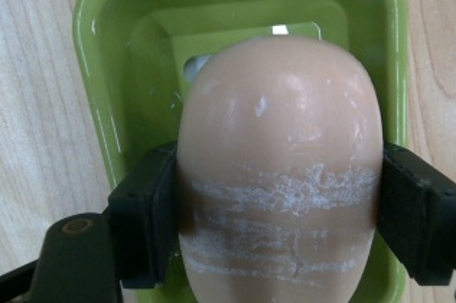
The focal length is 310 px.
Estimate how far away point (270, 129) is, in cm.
6.3
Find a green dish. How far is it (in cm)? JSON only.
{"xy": [150, 23], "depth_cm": 10.8}
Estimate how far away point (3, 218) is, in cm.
12.2
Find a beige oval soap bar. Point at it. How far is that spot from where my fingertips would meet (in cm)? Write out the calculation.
Where the fingertips would meet: pixel (282, 172), depth ≈ 11.2 cm
Beige oval soap bar: pixel (280, 143), depth ≈ 6.3 cm
Ahead = object depth - fingertip depth = 6.3 - 11.2 = -4.9 cm
Right of the fingertips ≈ -0.4 cm
Down from the fingertips ≈ -0.9 cm
Distance = √(ahead² + right² + down²) = √((-4.9)² + (-0.4)² + (-0.9)²) = 5.0 cm
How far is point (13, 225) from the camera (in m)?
0.123
